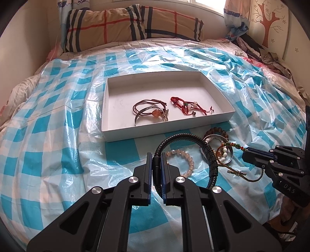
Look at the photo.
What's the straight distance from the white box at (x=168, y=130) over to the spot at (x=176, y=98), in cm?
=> 10.3cm
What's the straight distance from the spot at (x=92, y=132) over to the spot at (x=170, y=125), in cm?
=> 15.1cm
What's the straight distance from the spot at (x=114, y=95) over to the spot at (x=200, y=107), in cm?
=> 22.0cm
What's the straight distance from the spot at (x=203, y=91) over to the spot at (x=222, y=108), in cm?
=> 8.4cm
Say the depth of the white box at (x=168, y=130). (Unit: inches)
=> 8.8in
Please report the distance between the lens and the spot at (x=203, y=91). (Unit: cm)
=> 32.7cm
